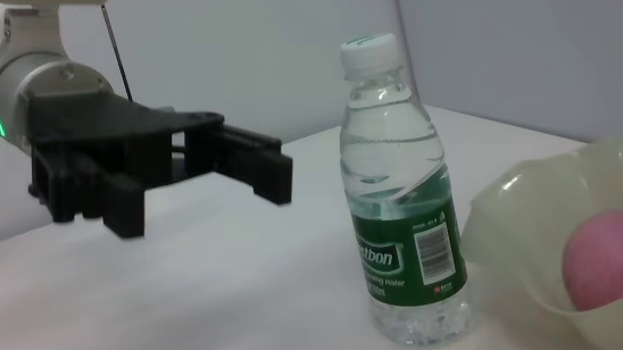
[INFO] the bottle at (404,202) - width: 2.3 inches
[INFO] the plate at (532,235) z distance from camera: 17.2 inches
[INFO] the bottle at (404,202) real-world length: 7.0 inches
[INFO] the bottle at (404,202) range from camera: 14.7 inches
